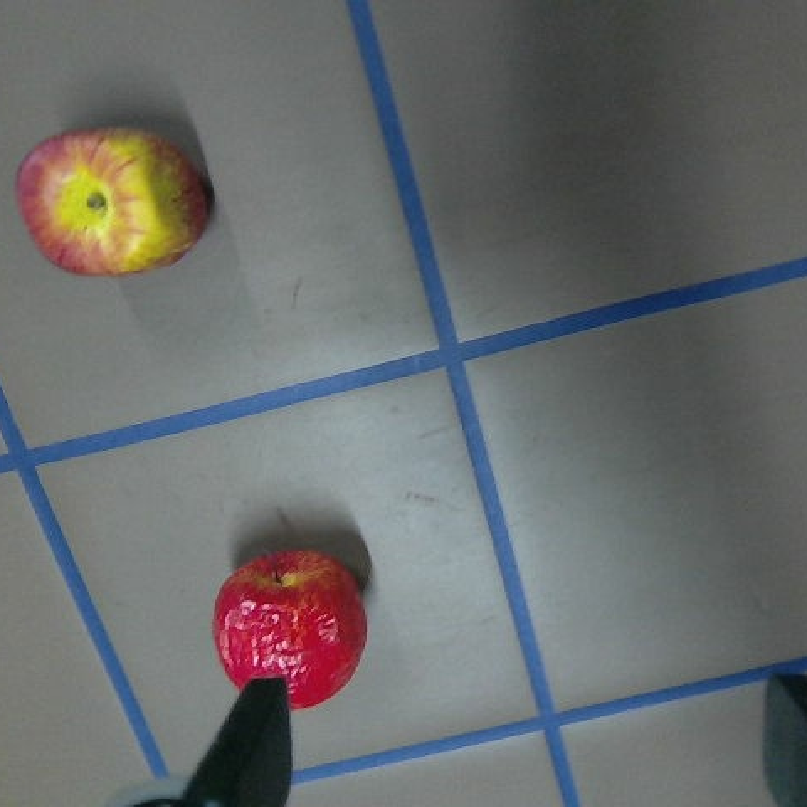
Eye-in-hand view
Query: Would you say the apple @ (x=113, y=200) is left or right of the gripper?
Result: left
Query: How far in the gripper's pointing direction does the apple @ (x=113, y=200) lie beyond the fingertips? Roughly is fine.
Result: 18 cm
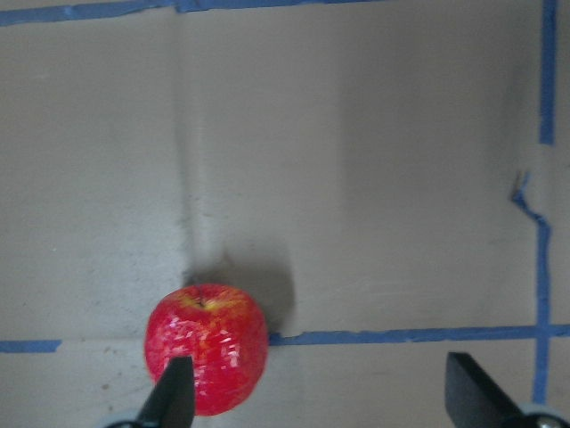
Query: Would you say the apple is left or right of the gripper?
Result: left
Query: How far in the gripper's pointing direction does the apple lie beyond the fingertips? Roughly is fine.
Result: 8 cm
